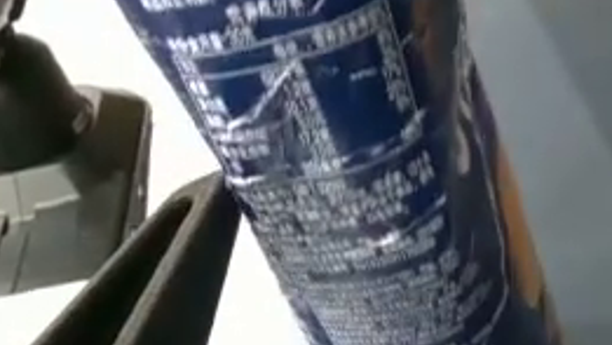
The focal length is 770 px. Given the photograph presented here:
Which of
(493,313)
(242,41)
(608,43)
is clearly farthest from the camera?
(608,43)

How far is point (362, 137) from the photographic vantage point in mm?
131

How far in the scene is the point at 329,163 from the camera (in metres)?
0.133

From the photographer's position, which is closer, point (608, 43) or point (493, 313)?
point (493, 313)

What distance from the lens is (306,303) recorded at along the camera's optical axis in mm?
160

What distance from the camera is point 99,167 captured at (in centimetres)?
59.5

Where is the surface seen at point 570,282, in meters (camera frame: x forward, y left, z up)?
(0.275, -0.099, -0.041)

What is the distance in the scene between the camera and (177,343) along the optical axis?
0.106 m

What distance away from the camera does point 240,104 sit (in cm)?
12.8

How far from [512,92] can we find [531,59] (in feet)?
0.082

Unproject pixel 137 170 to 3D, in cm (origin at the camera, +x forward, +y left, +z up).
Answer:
(60.5, 11.9, 0.0)

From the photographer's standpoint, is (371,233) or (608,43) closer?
(371,233)

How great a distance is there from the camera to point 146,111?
0.656m

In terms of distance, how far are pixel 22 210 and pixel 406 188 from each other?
0.495 metres

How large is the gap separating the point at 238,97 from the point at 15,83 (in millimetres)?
480

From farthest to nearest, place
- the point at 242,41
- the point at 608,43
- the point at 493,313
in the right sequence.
the point at 608,43 → the point at 493,313 → the point at 242,41

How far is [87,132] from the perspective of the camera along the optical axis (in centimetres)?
61.3

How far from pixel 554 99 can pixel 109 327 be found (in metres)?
0.294

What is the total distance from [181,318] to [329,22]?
48 mm

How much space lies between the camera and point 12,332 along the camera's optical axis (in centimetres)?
50.2

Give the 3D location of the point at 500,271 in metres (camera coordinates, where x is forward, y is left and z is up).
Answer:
(0.163, -0.042, -0.022)
